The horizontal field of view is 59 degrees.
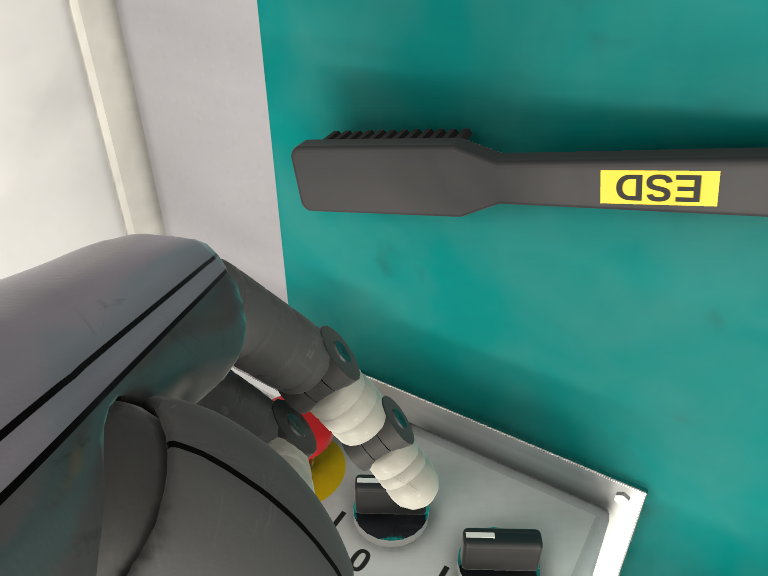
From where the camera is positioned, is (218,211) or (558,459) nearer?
(558,459)

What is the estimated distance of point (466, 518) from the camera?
10.55 inches

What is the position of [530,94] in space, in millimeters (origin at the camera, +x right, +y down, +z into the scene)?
(45, -60, 208)

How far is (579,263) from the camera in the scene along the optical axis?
0.750ft

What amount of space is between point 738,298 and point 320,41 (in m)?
0.163

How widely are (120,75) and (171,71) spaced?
0.130 meters

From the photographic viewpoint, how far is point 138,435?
0.074 metres

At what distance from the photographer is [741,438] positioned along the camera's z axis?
22.9 centimetres

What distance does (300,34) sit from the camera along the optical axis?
243 mm

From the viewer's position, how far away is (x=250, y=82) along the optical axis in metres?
1.273

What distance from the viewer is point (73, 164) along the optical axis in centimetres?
140.1

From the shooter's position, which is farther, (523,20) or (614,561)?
(614,561)

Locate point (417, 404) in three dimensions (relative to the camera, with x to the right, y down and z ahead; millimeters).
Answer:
(15, 53, 305)

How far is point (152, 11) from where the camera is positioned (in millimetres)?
1316

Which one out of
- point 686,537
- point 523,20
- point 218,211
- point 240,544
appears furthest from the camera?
point 218,211

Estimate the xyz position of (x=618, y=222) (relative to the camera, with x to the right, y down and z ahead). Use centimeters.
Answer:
(7.4, -2.1, 21.4)

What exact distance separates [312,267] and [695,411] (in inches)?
6.45

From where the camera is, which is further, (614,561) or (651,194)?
(614,561)

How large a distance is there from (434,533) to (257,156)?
3.902 ft

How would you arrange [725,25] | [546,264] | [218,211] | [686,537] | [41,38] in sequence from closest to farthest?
1. [725,25]
2. [546,264]
3. [686,537]
4. [41,38]
5. [218,211]

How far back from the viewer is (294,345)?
0.145 m

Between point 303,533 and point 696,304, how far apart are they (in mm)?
173

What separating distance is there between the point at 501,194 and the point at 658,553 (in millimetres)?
173
